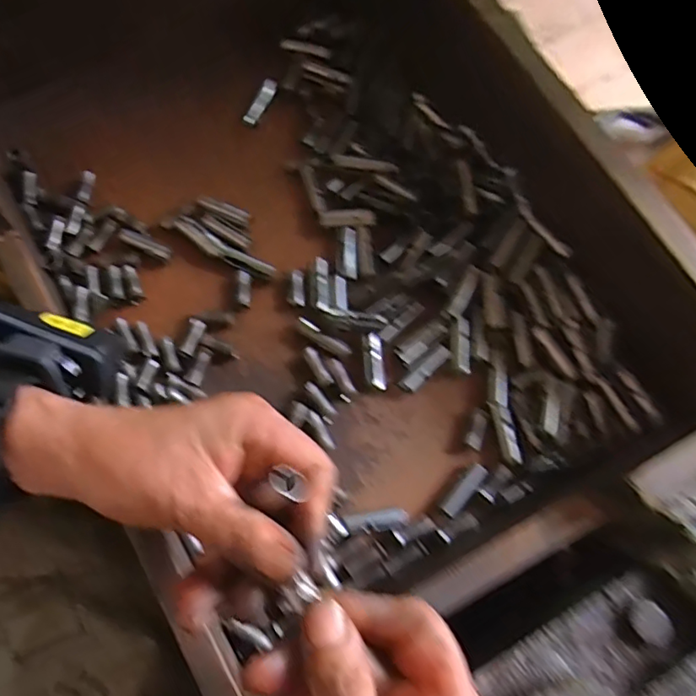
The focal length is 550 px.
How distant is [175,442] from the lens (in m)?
0.22

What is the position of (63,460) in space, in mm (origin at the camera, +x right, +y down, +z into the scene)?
(-122, 48, 219)

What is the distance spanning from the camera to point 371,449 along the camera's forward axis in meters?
0.36

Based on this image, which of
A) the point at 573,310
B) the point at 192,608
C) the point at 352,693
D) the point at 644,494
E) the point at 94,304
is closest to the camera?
the point at 352,693

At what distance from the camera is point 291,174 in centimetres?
40.1

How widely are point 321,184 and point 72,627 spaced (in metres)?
0.33

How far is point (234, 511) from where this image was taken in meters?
0.21

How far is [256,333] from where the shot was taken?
367 mm

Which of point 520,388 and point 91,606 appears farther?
point 520,388

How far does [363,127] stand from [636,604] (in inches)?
13.45

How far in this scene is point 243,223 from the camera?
38.1 cm

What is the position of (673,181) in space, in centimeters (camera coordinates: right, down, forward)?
(24.8, -12.8, 48.5)

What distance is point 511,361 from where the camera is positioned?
1.252ft

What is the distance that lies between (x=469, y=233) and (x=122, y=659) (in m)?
0.34

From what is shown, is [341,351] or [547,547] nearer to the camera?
[547,547]

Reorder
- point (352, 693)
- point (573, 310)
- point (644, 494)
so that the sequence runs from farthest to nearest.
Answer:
point (573, 310), point (644, 494), point (352, 693)

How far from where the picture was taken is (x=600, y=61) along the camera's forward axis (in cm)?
110.5

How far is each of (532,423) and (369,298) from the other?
0.13m

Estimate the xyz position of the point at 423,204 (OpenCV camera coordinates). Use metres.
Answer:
(0.045, -0.093, 0.380)

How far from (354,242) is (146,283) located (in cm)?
14.5

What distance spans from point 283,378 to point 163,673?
7.44 inches

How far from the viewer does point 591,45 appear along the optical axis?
1.12 metres

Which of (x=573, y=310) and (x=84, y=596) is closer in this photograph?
(x=84, y=596)
